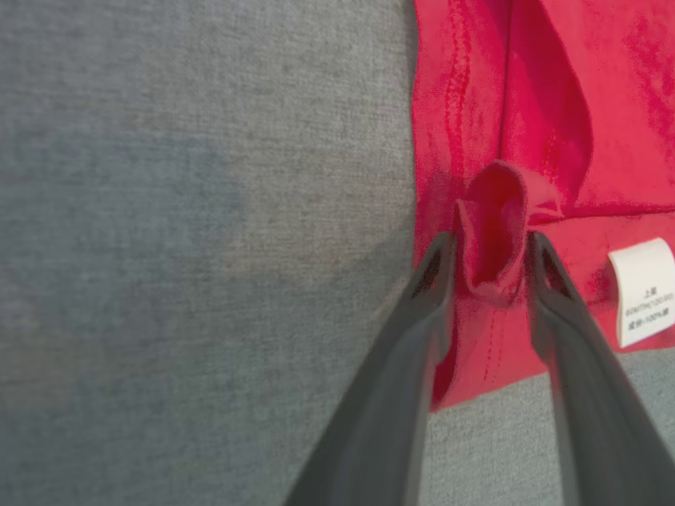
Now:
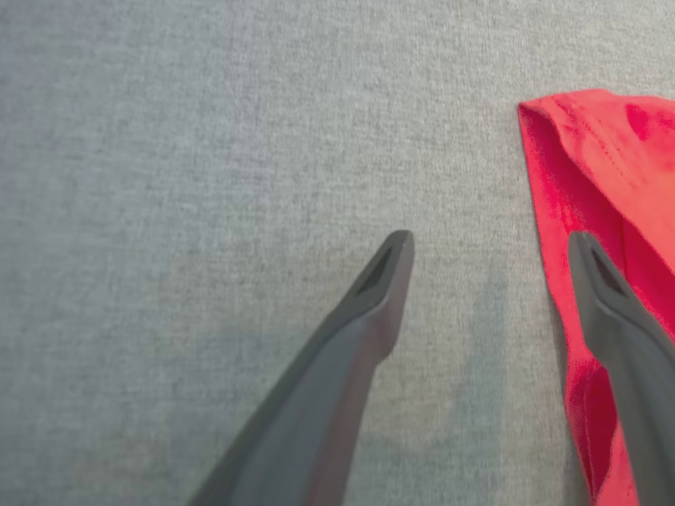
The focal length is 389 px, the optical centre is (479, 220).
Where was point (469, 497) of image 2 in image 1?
[262, 436]
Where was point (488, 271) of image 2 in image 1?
[295, 177]
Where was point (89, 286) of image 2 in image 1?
out of view
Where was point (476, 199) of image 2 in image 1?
[281, 71]
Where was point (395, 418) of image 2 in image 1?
[152, 361]
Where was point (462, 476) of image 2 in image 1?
[252, 417]
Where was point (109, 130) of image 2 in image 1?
out of view
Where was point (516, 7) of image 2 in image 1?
out of view
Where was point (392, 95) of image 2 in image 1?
out of view
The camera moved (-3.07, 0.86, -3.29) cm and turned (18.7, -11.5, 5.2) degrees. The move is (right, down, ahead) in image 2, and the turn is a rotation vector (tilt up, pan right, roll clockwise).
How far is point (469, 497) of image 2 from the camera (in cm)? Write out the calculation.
In image 1: (262, 436)
Lens distortion: too large to triangulate
Depth ≈ 12.4 cm
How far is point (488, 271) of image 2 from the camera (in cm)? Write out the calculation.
In image 1: (295, 177)
Lens distortion: small
With the camera's turn undone = (295, 177) rotated by (-18.7, 11.5, -5.2) degrees = (383, 317)
Disparity in x = 383 - 488 = -105 px
Pixels from centre = 383 - 479 = -96 px
Depth = (focal length · move right - pixels from centre · move ahead) / disparity = (389 · (-3.07) - (-96) · (-3.29)) / (-105) = (-1194.23 - 315.84) / (-105) = -1510.07 / (-105) = 14.4 cm
